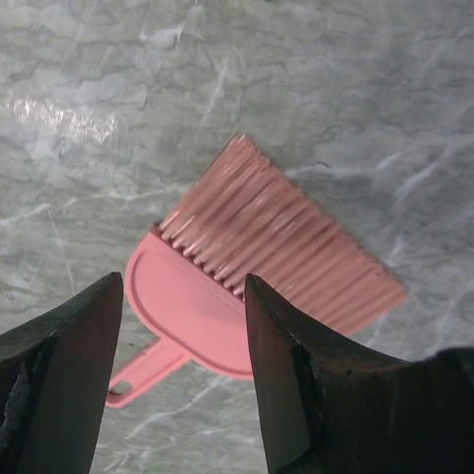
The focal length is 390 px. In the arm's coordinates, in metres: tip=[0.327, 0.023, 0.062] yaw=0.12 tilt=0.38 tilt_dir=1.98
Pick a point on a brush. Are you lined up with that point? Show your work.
Brush: at (268, 242)
Going straight down, the gripper lands at: (197, 225)
Offset right in the image ≈ 0.035 m
Offset up in the image ≈ -0.007 m
Image right, in the arm's axes = (cos(yaw), sin(yaw)) = (cos(0.12), sin(0.12)) = (0.993, 0.120)
Image up, in the arm's axes = (-sin(yaw), cos(yaw)) = (-0.120, 0.993)
Move = offset right × image right + offset up × image up = 0.035 × (0.993, 0.120) + (-0.007) × (-0.120, 0.993) = (0.036, -0.003) m
Target = tip + move = (0.327, 0.023) + (0.036, -0.003) = (0.363, 0.020) m
Distance to move = √(0.036² + (-0.003)²) = 0.036 m
Lined up (within 0.02 m)? 0.036 ≥ 0.02, so no
